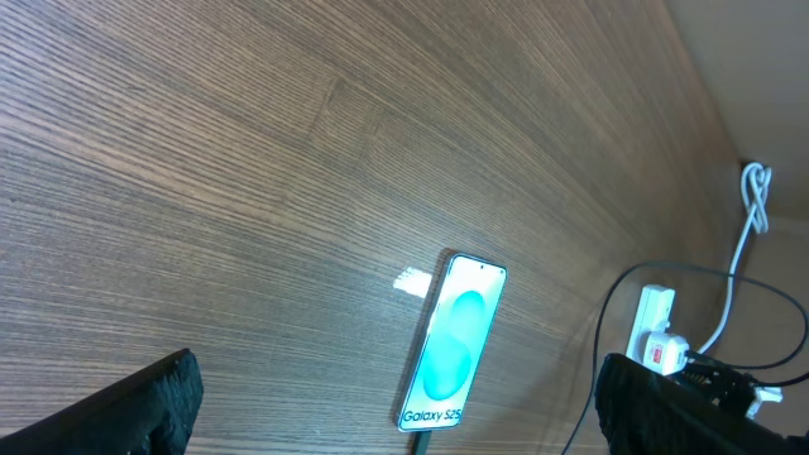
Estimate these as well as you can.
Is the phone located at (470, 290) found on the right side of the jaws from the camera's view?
Yes.

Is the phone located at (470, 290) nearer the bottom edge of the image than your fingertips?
No.

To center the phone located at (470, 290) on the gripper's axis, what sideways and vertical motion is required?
Right by 5.3 centimetres, then down by 11.8 centimetres.

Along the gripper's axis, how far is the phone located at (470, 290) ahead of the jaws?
20.5 centimetres.

